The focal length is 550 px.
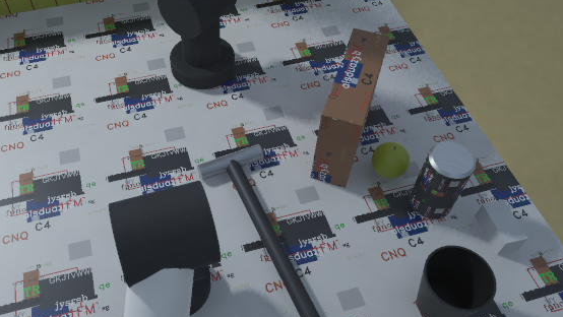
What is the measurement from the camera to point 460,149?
2.668 ft

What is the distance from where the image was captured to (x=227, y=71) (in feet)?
3.323

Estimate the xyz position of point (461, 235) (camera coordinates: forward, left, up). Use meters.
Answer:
(0.870, -0.278, -0.118)

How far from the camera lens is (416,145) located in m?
0.970

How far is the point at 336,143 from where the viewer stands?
827mm

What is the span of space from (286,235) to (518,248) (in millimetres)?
351

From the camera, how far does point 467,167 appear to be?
0.795 meters

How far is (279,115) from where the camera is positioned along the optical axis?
994mm

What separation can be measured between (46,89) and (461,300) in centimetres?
79.6

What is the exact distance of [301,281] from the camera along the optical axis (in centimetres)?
78.4

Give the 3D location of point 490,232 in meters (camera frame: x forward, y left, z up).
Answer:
(0.858, -0.316, -0.111)

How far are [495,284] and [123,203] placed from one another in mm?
495

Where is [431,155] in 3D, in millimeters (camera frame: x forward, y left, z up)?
(805, -215, 4)

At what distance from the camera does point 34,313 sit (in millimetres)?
750

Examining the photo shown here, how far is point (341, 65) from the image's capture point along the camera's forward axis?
849 mm
